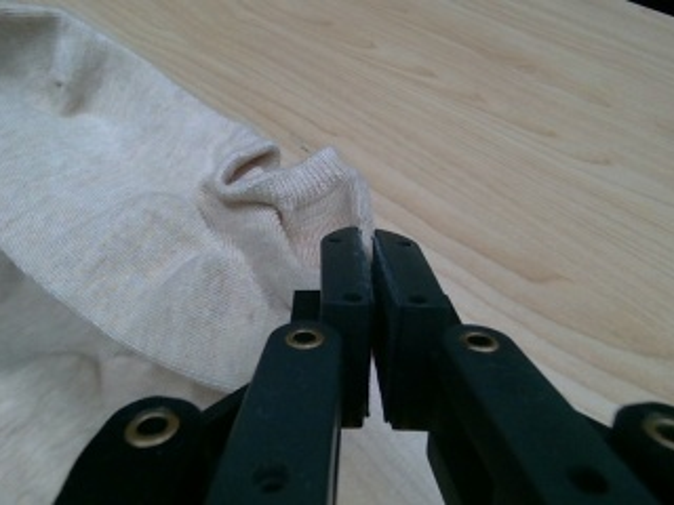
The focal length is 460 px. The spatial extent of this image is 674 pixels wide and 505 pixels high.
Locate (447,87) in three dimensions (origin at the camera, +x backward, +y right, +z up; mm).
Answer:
(-289, 69, 104)

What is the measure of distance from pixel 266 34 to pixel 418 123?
13.2 centimetres

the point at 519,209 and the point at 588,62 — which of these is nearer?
the point at 519,209

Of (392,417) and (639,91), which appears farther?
(639,91)

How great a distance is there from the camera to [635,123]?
0.919ft

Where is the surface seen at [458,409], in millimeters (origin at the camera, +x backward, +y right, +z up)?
(-63, 17, -21)

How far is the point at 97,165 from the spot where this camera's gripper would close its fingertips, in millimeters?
78

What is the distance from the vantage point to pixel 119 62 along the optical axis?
5.99 inches

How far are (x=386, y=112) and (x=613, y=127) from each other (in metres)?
0.14

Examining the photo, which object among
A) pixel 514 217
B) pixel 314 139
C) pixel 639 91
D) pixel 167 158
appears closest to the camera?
pixel 167 158

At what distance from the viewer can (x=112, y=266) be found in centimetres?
9.9

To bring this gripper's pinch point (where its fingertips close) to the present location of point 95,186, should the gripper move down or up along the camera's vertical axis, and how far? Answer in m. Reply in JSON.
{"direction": "up", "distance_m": 0.023}

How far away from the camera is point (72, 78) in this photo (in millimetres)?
148

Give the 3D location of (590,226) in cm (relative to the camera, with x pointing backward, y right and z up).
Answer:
(-22.0, 12.1, 1.3)

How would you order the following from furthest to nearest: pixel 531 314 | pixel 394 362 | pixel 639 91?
pixel 639 91 > pixel 531 314 > pixel 394 362

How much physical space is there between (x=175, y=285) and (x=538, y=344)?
5.53 inches

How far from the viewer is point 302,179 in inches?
4.11

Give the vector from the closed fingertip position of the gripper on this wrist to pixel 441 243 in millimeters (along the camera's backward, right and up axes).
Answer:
(-93, 40, 11)

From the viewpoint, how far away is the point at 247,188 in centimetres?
10.4

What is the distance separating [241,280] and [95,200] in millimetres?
45

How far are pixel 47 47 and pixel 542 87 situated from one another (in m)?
0.28

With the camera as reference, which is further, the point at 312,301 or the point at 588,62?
the point at 588,62

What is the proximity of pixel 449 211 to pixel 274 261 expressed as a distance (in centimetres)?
13.9

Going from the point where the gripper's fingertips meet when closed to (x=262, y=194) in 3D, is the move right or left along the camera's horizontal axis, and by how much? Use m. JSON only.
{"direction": "left", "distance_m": 0.023}

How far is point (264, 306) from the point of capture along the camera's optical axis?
0.10 meters

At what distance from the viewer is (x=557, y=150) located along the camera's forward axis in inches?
10.06

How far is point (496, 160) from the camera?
246 millimetres
